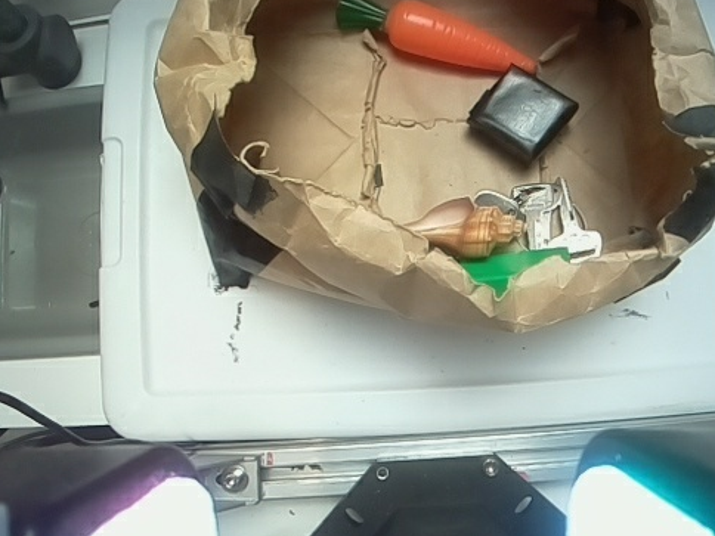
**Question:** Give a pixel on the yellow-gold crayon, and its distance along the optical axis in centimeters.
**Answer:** I can't spot any yellow-gold crayon.

